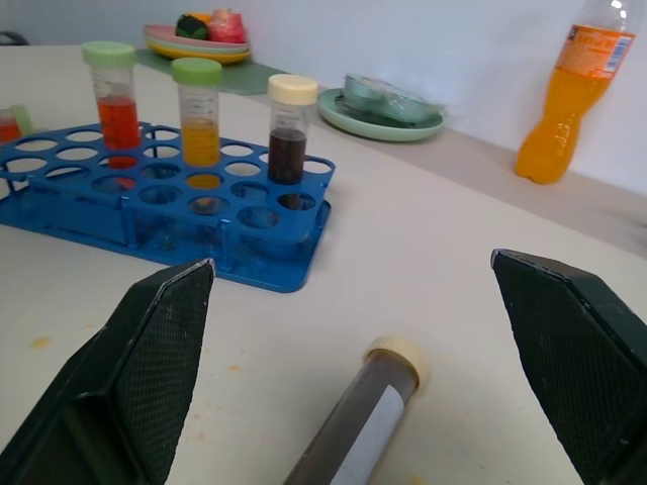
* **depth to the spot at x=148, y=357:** 66 millimetres
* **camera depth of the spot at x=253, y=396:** 202 millimetres
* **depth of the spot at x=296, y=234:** 268 millimetres
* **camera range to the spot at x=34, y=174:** 276 millimetres
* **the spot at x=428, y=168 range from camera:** 501 millimetres
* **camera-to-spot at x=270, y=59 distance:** 826 millimetres
